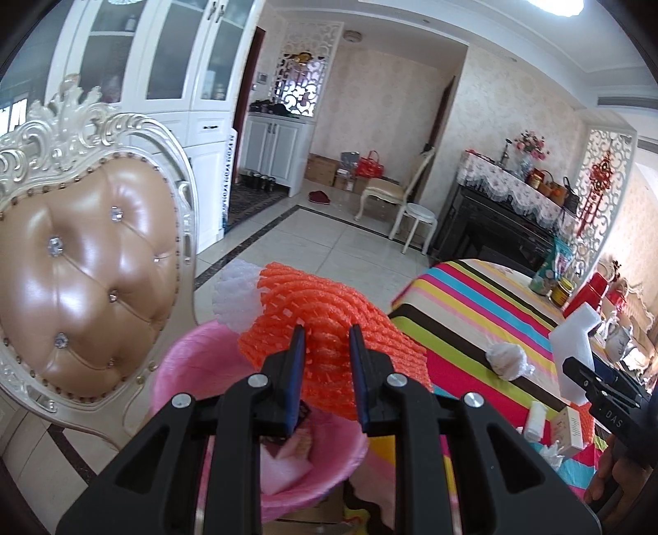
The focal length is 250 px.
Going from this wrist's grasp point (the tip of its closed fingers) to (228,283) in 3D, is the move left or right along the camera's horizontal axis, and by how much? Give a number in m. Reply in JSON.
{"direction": "left", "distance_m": 0.057}

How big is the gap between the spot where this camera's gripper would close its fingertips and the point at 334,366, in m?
0.017

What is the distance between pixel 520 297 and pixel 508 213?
6.186ft

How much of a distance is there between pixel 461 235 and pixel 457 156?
85.3 centimetres

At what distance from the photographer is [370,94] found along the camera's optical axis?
126.60 inches

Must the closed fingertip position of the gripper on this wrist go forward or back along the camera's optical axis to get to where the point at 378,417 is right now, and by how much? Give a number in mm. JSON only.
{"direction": "back", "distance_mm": 66}

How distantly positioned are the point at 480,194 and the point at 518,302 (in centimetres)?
184.5

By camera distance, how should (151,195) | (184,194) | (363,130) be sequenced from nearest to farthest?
1. (151,195)
2. (184,194)
3. (363,130)

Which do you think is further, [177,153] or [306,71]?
[306,71]

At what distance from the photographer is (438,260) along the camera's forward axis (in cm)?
250.6

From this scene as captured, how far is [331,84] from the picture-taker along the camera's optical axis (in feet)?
10.786

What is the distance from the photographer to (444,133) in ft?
7.130

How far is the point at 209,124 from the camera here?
3.982ft

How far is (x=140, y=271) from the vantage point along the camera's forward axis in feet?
1.106

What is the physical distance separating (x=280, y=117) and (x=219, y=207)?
160.0 centimetres

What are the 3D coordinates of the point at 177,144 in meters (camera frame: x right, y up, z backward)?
(-0.295, 0.249, -0.389)

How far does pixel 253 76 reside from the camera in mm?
2258

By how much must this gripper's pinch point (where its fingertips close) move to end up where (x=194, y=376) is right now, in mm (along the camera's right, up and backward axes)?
(-182, -109, -160)

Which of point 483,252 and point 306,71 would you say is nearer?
point 483,252

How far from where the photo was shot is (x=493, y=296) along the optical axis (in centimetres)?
62.9

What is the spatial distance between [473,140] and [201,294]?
283.3 cm

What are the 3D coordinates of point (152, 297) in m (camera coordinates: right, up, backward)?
(-0.319, -0.048, -0.381)

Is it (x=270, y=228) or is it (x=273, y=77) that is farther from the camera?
(x=273, y=77)

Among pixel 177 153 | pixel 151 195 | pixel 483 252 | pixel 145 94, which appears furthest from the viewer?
pixel 483 252

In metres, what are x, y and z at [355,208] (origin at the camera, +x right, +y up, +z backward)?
(0.354, 0.804, -3.207)

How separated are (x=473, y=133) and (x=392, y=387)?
2.892m

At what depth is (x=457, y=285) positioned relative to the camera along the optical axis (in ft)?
2.042
